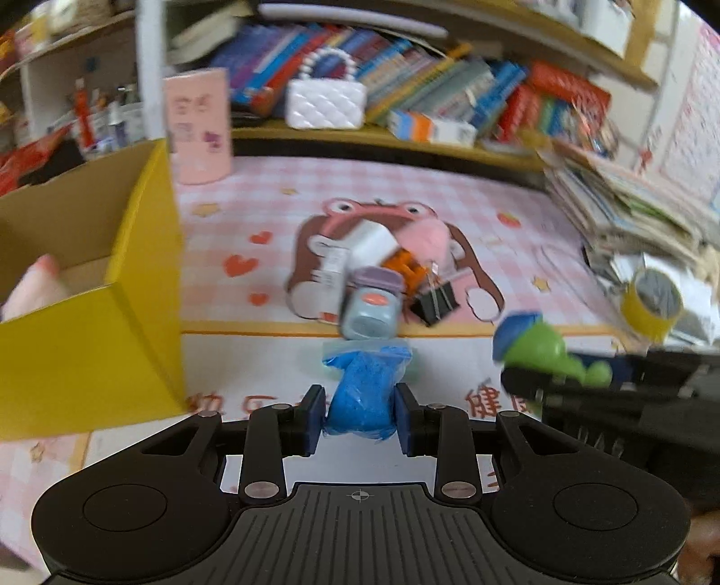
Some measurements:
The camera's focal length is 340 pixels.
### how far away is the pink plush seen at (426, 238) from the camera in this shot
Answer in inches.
The depth is 10.6 in.

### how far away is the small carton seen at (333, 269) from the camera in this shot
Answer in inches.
The depth is 9.0 in.

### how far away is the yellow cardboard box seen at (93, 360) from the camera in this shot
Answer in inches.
The depth is 5.1 in.

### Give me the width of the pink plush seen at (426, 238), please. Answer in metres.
It measures about 0.046 m.

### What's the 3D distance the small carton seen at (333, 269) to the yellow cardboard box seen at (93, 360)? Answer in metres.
Straight line: 0.162 m.

